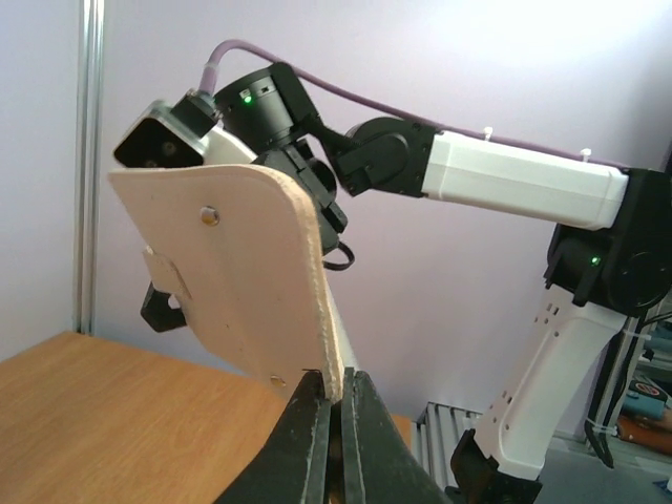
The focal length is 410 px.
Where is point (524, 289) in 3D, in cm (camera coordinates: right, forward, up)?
(33.5, 71.4, -7.0)

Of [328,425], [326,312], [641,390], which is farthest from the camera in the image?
[641,390]

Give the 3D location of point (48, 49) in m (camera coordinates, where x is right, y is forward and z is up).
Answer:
(-0.466, 0.668, 0.327)

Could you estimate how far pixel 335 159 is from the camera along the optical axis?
1.019 ft

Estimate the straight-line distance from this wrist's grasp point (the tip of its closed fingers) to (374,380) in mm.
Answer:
713

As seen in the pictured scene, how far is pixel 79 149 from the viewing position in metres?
0.763

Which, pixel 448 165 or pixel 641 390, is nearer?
pixel 448 165

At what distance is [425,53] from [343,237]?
1.081ft

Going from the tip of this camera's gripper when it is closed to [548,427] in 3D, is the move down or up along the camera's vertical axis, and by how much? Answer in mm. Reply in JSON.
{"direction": "down", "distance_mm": 145}

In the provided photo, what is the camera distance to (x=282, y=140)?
313 mm

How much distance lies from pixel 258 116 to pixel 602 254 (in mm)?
313

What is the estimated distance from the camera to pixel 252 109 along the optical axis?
305 mm

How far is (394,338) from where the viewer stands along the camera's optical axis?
761 millimetres

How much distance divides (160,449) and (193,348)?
0.900ft

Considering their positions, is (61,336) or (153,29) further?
(61,336)

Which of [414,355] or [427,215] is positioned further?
[414,355]

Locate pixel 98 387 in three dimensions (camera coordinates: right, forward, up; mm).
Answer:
(-386, 671, -229)

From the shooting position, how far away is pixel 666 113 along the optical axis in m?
0.616

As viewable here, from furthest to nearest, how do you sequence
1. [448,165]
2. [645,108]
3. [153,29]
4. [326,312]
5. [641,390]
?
[641,390], [153,29], [645,108], [448,165], [326,312]

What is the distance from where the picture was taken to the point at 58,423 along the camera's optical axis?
580mm

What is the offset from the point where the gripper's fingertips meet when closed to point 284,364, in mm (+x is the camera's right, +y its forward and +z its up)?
(-15, 28, -1)

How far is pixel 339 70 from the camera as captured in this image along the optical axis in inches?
26.61

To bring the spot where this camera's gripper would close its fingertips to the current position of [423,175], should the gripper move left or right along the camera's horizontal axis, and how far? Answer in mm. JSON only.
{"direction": "right", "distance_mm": 71}

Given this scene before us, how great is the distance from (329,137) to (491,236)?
18.82 inches

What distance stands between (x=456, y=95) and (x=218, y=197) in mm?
638

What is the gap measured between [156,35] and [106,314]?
556mm

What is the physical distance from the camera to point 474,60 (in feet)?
2.108
